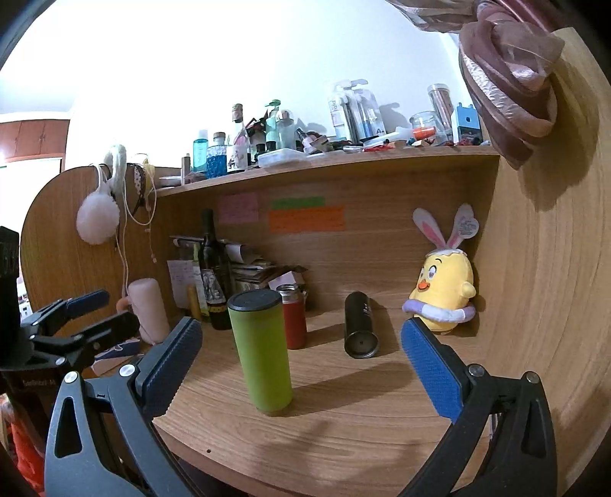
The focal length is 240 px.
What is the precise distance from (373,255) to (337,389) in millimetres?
354

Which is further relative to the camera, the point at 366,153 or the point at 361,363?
the point at 361,363

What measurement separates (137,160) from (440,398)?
2.279 feet

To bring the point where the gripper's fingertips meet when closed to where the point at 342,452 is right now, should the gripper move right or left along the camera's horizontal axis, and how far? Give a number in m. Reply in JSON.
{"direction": "right", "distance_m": 0.049}

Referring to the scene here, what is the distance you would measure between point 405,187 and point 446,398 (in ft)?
1.777

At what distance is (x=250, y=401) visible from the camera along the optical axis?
0.311m

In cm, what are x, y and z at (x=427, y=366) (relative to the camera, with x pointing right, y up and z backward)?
(5.3, -4.7, -7.9)

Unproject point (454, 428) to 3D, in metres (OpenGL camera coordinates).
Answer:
(0.043, -0.049, -0.041)

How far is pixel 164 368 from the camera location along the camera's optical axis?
2.79 inches

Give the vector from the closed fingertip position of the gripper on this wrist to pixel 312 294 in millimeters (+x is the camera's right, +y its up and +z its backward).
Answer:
(32, -79, -535)

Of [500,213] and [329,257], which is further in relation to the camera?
[329,257]

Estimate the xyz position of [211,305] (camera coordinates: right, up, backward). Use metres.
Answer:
(-0.218, -0.127, -0.538)

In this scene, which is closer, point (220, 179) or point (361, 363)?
point (361, 363)

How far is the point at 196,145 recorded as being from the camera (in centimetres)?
55.8

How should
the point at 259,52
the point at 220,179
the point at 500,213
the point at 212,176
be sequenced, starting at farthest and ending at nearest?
the point at 259,52 → the point at 212,176 → the point at 220,179 → the point at 500,213

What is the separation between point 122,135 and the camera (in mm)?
862

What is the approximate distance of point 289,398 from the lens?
0.946 ft

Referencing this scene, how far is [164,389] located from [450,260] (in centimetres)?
48.9

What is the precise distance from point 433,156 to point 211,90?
759 millimetres

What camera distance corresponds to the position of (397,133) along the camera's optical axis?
1.126 feet

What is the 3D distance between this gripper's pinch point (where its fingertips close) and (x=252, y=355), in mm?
163

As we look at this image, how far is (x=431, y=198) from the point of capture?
0.499m

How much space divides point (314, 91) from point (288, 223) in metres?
0.388

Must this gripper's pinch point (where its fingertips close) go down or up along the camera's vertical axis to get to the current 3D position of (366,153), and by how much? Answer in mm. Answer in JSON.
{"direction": "up", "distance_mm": 191}

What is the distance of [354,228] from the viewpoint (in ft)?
1.920

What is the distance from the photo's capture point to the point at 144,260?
523mm

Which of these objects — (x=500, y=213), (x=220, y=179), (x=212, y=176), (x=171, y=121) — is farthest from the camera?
(x=171, y=121)
